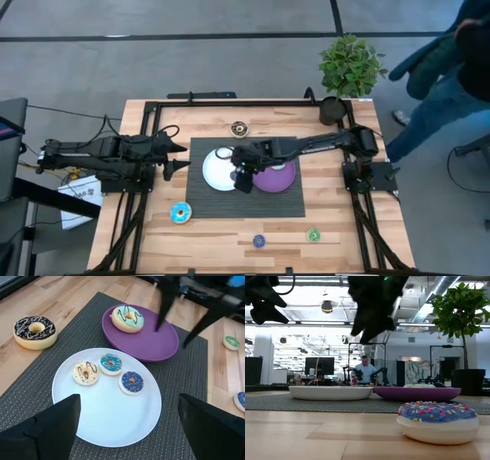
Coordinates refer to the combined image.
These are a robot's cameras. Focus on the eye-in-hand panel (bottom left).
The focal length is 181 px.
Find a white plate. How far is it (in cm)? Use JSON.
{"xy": [101, 414], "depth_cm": 30.9}
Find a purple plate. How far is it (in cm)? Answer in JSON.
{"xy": [158, 347], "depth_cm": 44.8}
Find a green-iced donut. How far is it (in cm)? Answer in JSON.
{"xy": [127, 318], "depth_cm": 44.5}
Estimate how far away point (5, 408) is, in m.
0.281
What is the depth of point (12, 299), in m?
0.431
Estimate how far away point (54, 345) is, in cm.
37.9
